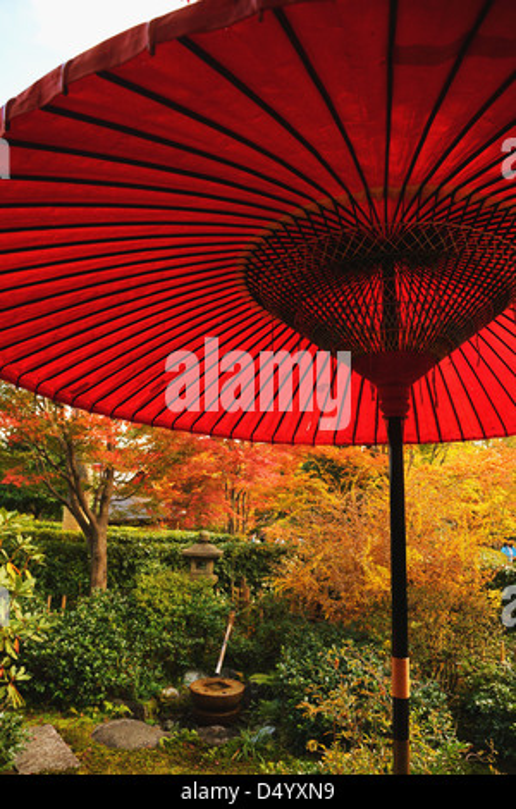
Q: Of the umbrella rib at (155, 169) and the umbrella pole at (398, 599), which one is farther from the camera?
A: Probably the umbrella pole.
